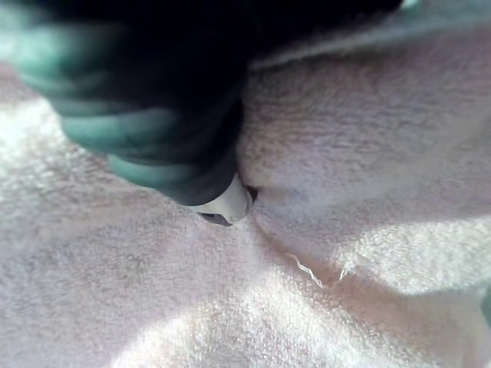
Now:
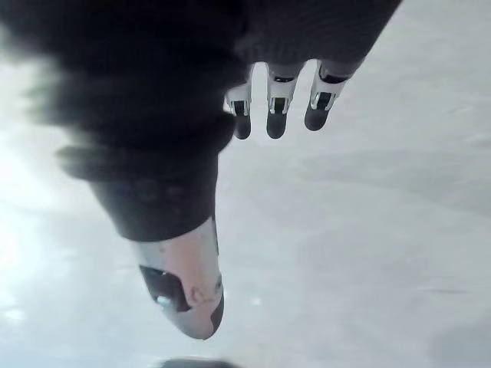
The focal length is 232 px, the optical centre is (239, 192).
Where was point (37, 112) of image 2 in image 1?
moved
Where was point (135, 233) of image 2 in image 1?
on the gripper
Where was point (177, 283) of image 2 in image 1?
on the gripper
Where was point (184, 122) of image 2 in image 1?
on the gripper
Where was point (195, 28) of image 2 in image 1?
on the gripper
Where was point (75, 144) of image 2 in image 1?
moved
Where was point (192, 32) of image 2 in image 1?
on the gripper
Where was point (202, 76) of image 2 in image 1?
on the gripper
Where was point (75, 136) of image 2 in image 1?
moved
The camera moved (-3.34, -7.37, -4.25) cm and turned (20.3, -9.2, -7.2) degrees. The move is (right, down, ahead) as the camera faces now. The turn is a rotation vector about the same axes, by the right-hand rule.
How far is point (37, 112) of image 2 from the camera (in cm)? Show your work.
Match in image 1: it moved, so can't triangulate
Depth by eye ≈ 4.6 cm
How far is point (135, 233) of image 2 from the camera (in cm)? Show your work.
Match in image 1: it moves with the camera, so can't triangulate
Depth by eye ≈ 5.8 cm
